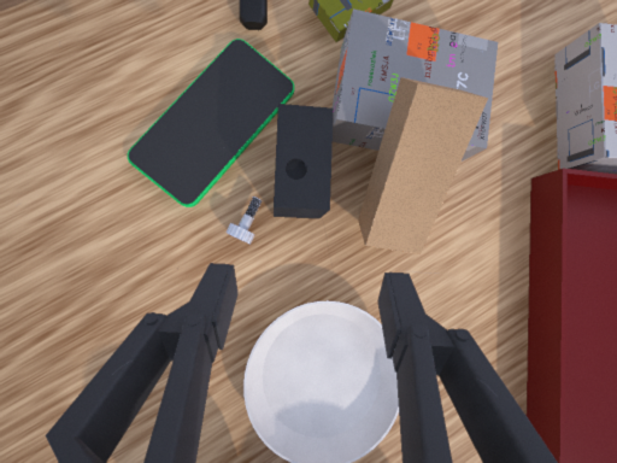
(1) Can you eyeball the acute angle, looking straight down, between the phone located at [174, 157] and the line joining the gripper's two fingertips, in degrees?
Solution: 54
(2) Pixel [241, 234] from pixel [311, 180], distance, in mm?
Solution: 78
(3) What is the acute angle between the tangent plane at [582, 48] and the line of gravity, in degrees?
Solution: 0
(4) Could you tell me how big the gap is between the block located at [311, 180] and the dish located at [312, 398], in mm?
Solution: 74
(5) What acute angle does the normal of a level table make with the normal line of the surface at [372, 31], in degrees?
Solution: 0
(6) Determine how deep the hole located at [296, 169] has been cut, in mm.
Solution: 6
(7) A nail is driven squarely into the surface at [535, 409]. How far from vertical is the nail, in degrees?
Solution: 90
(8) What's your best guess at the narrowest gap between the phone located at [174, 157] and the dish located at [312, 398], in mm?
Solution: 126
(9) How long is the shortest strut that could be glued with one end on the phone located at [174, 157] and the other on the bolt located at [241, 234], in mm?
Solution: 36
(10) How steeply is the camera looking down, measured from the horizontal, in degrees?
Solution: 83
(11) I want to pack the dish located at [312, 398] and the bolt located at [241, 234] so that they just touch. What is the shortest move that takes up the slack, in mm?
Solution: 67
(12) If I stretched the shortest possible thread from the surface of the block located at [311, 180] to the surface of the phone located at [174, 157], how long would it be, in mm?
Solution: 12
